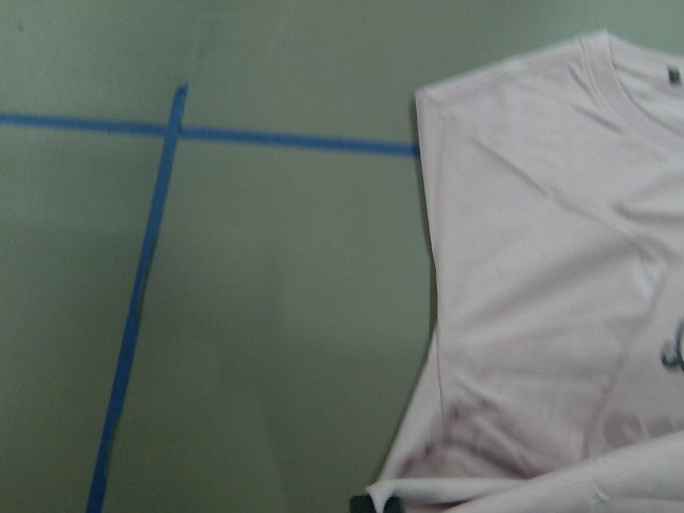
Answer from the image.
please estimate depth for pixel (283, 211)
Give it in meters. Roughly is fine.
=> 0.36
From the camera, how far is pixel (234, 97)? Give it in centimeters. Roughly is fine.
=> 38
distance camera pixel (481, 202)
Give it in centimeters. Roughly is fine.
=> 35
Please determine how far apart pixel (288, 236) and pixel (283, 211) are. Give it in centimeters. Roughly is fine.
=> 2
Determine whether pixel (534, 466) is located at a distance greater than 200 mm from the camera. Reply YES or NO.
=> YES.
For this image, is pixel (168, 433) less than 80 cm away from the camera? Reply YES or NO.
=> YES.
